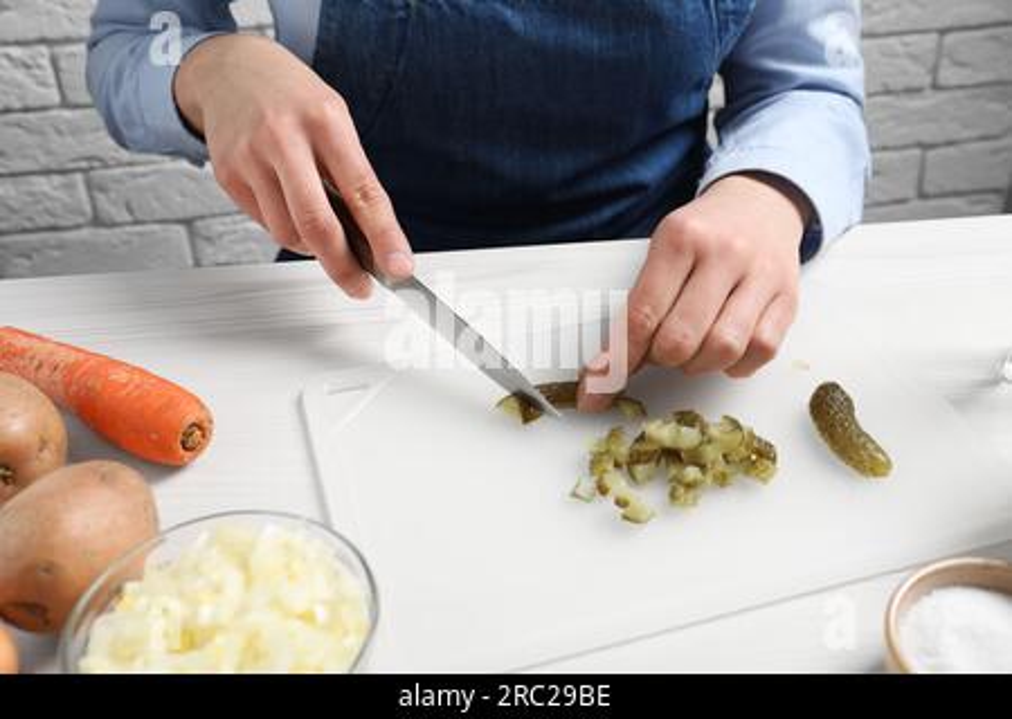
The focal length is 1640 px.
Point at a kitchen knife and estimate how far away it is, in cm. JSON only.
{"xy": [439, 315], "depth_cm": 86.3}
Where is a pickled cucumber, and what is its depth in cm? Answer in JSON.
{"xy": [561, 403], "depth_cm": 83.2}
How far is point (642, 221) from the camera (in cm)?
106.9
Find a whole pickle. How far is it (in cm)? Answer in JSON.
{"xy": [846, 432], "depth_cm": 79.3}
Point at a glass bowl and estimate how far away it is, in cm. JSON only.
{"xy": [183, 542], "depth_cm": 70.3}
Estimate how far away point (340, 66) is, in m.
0.974
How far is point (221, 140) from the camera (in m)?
0.876
